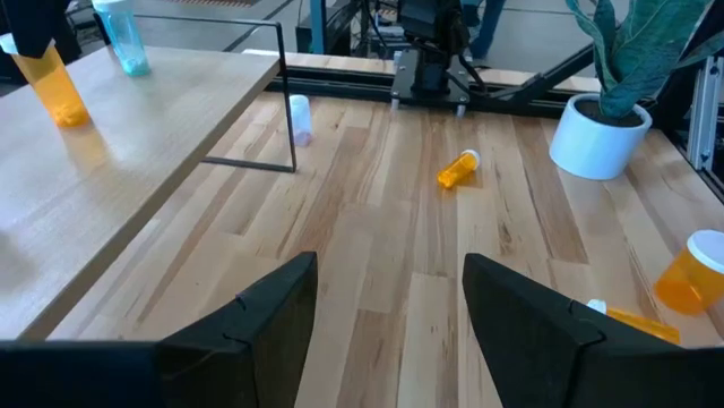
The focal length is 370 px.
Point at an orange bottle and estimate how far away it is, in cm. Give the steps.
Pixel: (43, 71)
Endpoints: (33, 86), (63, 64)
Size in pixels = sqrt((63 - 33)^2 + (86 - 64)^2) = 37 px
Actual size ≈ 2.5 cm
Distance = focal length * actual size / size in pixels = 370 * 2.5 / 37 = 25.0 cm
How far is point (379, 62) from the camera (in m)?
0.719
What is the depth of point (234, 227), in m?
0.406
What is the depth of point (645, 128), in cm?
43.2
